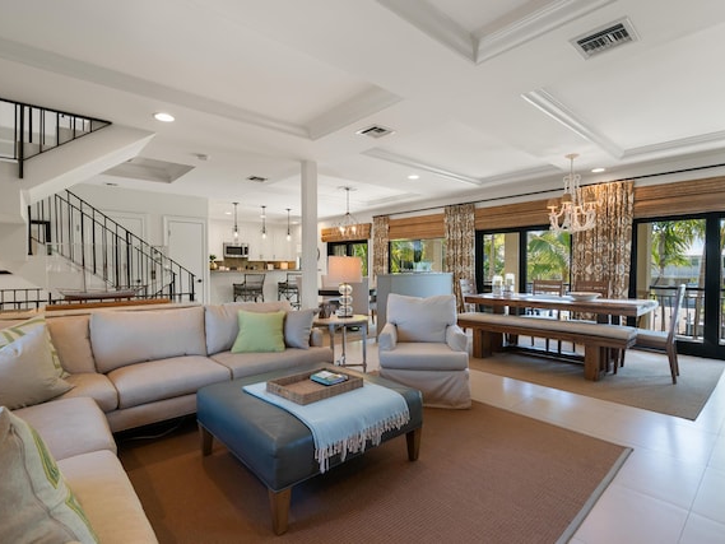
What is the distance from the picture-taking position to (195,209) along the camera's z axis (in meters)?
7.80

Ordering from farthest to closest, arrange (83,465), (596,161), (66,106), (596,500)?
(596,161) > (66,106) > (596,500) > (83,465)

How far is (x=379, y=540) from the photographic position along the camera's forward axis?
172cm

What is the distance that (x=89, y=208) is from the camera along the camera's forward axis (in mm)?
6643

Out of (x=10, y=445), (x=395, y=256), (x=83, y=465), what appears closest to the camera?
(x=10, y=445)

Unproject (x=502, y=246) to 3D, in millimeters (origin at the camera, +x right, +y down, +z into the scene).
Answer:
(2672, -485, 7007)

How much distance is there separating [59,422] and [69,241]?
581 centimetres

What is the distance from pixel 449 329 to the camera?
11.8 feet

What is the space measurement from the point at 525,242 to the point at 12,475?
6976 mm

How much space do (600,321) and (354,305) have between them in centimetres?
369

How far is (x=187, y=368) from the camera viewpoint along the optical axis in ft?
9.33

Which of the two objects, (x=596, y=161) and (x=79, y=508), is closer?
(x=79, y=508)

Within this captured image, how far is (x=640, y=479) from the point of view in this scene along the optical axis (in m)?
2.16

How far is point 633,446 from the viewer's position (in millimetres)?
2549

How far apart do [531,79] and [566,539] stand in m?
2.93

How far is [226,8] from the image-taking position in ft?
6.72

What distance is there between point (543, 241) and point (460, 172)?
194 cm

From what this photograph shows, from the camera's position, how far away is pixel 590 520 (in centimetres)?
183

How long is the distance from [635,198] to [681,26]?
3770 millimetres

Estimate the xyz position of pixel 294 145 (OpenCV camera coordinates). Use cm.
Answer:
(-78, -146, 431)

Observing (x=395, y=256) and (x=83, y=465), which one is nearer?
(x=83, y=465)

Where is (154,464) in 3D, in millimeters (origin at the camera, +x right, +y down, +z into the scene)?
(-1323, 1228, 2394)

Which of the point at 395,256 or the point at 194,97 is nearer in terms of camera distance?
the point at 194,97
